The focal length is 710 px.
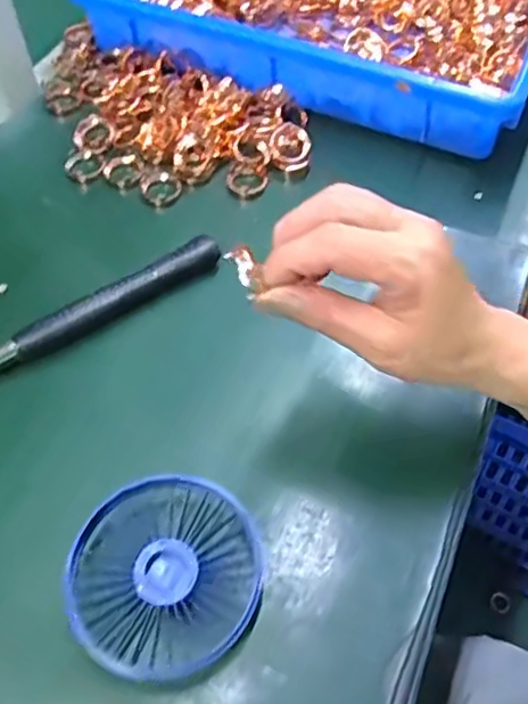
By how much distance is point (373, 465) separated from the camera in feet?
1.309

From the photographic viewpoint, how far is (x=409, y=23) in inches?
23.23

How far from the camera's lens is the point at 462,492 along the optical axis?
1.259 feet

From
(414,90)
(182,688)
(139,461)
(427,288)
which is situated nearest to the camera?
(427,288)

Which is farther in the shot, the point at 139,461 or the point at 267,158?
the point at 267,158

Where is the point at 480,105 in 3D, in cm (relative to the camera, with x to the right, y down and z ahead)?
(14.6, -16.6, 45.7)

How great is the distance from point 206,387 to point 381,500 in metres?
0.118

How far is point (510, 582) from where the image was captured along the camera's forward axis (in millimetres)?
1030

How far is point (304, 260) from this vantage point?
29.6cm

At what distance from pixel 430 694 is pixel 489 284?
0.278m

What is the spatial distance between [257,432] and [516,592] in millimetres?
783

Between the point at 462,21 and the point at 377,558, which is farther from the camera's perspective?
the point at 462,21

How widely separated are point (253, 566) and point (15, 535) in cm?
12.8

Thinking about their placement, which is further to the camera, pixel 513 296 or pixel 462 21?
pixel 462 21

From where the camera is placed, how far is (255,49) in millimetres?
499

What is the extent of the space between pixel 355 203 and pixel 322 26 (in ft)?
1.182

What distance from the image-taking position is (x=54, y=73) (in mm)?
566

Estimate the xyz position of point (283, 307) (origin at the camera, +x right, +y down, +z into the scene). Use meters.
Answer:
(0.009, -0.020, 0.305)

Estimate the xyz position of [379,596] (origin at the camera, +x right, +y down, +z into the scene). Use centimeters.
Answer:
(5.7, 11.8, 34.9)

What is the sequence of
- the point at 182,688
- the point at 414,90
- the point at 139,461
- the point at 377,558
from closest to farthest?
the point at 182,688
the point at 377,558
the point at 139,461
the point at 414,90

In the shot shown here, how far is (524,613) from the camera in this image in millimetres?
1029

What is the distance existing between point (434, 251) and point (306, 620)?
182 millimetres

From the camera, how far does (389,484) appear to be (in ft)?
1.294
